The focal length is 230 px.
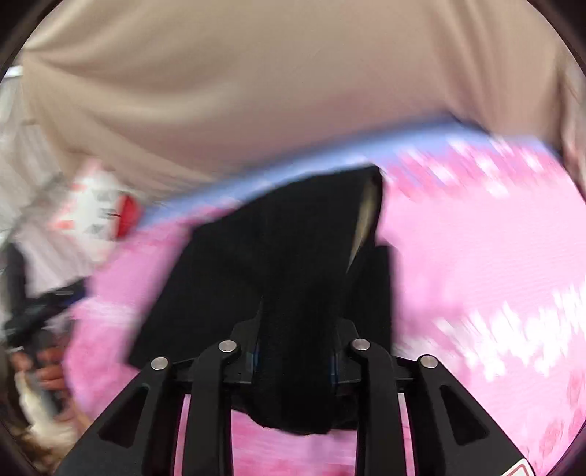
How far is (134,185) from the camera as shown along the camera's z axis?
2.057 ft

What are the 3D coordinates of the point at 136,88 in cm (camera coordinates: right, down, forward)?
(-27.5, -27.7, 25.1)

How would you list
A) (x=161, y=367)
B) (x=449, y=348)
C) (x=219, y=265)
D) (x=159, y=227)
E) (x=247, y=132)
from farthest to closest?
(x=159, y=227), (x=247, y=132), (x=219, y=265), (x=449, y=348), (x=161, y=367)

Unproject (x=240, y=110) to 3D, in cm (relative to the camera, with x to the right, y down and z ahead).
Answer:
(-8.7, -21.9, 31.2)

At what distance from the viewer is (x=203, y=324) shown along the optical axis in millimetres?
238

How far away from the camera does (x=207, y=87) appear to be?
263 mm

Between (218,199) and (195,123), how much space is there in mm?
179

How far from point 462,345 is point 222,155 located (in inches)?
20.01

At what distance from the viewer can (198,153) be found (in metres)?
0.439

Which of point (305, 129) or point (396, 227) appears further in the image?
point (305, 129)

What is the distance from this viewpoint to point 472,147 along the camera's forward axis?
0.850 ft

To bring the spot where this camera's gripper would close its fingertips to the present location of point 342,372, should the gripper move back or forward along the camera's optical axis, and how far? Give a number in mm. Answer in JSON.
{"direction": "back", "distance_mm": 61}

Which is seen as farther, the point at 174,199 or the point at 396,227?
the point at 174,199

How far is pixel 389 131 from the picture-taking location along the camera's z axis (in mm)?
353

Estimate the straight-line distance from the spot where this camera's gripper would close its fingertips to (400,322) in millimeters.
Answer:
102

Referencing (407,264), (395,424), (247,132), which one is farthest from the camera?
(247,132)

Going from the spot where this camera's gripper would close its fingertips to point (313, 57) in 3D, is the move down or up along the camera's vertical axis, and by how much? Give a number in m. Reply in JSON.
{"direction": "up", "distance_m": 0.284}

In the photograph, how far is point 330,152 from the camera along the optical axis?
406 millimetres

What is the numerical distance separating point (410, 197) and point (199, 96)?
13.52 inches

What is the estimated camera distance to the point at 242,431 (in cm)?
15.2

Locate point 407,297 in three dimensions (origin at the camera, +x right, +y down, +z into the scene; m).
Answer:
(0.101, 0.045, 0.183)

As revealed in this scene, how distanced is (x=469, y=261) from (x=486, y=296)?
0.135 ft

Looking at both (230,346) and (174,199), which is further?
(174,199)

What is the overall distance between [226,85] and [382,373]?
1.202 ft

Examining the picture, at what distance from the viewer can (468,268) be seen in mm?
169

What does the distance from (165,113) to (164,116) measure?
10mm

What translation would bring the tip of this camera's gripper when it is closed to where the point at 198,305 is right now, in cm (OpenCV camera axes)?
(-12.0, 3.5, 13.0)
